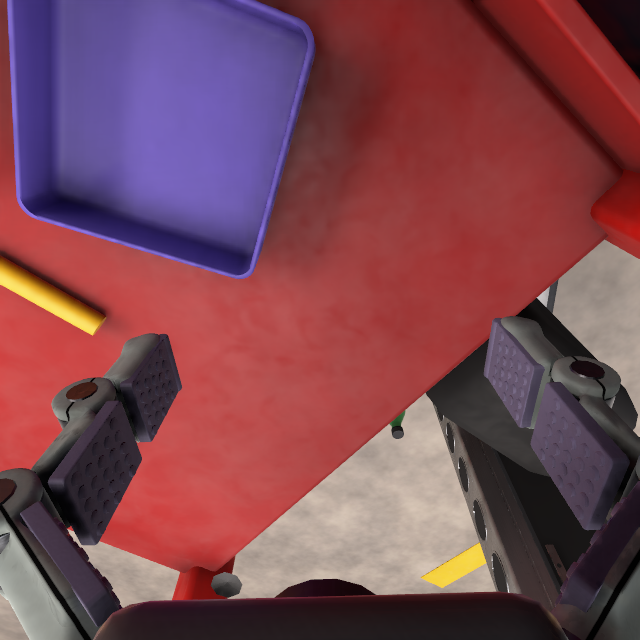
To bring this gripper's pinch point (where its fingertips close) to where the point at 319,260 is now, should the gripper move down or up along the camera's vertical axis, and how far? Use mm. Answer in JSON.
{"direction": "up", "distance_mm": 50}

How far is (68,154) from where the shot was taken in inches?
9.21

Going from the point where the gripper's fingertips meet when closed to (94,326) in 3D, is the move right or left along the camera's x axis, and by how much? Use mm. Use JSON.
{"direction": "left", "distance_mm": 158}

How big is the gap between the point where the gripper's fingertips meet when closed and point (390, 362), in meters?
0.179

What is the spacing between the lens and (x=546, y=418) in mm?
103

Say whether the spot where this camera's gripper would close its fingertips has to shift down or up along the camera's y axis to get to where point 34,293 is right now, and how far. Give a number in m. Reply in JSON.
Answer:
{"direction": "up", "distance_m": 0.028}

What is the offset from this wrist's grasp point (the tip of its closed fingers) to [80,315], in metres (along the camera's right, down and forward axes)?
(-0.166, -0.014, 0.136)

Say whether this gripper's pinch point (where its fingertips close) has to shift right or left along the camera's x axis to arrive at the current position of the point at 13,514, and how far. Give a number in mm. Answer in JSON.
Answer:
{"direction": "left", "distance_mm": 61}

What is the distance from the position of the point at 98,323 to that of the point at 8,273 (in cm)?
6.1

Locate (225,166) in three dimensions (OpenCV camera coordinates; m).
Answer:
(-0.055, -0.089, 0.236)

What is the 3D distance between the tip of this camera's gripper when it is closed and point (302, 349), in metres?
0.167

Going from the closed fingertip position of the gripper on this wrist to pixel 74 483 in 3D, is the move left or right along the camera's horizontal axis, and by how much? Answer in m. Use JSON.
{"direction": "left", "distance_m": 0.055}

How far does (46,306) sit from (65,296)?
0.013 metres

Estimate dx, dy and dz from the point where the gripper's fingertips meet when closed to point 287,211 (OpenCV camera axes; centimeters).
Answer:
(-2.4, -7.9, 11.3)

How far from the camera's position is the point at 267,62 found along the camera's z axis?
21.0 cm

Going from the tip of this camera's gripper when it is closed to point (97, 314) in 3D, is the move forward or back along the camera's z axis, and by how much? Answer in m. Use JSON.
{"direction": "forward", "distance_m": 0.143}

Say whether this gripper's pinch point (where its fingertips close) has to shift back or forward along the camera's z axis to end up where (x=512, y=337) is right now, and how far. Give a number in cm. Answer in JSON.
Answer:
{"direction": "back", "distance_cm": 1.9}

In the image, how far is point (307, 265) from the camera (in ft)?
0.887

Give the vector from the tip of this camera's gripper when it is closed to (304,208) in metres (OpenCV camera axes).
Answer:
(-0.013, -0.080, 0.112)
